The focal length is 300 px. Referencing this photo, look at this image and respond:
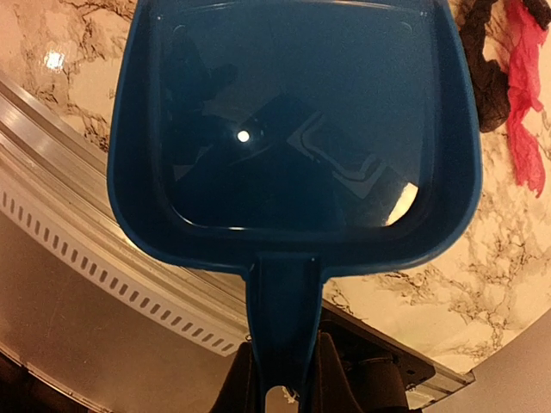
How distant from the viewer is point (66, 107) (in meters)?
0.151

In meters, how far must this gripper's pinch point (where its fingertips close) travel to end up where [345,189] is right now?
0.063

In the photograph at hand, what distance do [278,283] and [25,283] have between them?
32.2 centimetres

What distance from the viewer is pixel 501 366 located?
11.03 inches

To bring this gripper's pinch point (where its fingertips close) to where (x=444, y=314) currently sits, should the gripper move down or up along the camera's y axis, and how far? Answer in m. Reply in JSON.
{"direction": "down", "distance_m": 0.047}

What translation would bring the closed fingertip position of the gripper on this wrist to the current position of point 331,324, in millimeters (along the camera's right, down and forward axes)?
(51, 47, 135)

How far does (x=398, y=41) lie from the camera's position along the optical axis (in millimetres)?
93

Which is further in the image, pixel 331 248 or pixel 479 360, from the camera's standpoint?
pixel 479 360

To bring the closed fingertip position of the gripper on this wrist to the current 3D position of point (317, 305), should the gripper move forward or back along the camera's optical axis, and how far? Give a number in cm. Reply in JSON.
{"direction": "back", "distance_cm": 2.1}

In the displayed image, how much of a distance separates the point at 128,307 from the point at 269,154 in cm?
21.7

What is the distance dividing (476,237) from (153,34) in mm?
236

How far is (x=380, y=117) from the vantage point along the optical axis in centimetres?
9.7

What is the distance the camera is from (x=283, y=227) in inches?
3.90

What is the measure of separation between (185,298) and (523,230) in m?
0.282

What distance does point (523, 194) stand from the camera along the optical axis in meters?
0.165

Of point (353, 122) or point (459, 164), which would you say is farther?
point (353, 122)

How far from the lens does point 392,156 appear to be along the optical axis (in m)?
0.097

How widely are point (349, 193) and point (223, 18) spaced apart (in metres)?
0.080

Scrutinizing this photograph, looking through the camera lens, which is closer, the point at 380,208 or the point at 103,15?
the point at 380,208

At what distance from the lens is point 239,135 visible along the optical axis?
100mm

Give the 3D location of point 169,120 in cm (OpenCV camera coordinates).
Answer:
(-3.5, -3.0, 9.9)

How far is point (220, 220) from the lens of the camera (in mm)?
100

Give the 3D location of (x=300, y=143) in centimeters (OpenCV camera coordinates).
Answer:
(1.1, -2.1, 10.0)

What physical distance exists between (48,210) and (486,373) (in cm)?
54.8

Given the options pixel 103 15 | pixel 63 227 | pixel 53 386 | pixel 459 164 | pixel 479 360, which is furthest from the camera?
pixel 53 386

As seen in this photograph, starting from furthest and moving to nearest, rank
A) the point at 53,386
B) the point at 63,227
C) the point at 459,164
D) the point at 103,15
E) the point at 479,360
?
the point at 53,386 > the point at 479,360 > the point at 63,227 > the point at 103,15 > the point at 459,164

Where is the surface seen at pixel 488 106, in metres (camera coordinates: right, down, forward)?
(0.127, -0.057, 0.133)
